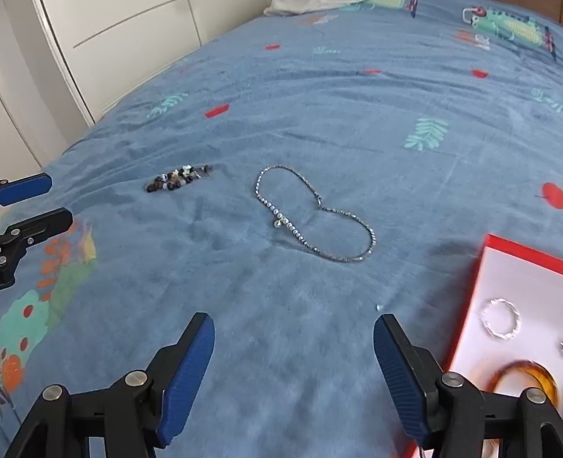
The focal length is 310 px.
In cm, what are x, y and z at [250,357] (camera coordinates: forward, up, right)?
(23.0, -10.3, -2.6)

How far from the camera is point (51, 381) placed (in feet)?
0.803

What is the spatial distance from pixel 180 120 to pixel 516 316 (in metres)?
0.578

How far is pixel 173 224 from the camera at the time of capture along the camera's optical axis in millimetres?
350

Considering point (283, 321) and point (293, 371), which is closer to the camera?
point (293, 371)

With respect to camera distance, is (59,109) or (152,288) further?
(59,109)

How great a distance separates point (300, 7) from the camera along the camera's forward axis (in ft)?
3.498

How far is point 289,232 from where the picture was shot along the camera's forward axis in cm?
30.7

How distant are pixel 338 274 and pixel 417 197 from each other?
0.423 ft

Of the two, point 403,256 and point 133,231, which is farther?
point 133,231

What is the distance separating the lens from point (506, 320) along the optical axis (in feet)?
0.672

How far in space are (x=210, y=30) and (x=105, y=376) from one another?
1667 mm

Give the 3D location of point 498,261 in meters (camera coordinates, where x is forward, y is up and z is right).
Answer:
(0.237, -0.029, 0.207)

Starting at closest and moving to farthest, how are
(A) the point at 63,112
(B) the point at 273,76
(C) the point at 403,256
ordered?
(C) the point at 403,256, (B) the point at 273,76, (A) the point at 63,112

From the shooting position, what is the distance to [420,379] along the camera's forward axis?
6.9cm

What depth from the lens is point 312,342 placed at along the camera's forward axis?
22.7 centimetres

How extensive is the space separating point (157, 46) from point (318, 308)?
1427mm

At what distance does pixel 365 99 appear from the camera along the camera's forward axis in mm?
459

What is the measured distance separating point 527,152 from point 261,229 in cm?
40.0

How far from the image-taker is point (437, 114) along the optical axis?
41.2cm

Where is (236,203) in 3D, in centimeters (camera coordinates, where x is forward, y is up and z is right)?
(34.6, 2.9, -5.1)

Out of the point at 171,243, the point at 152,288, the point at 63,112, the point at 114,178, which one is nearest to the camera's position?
the point at 152,288

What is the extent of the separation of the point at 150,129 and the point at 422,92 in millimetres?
506
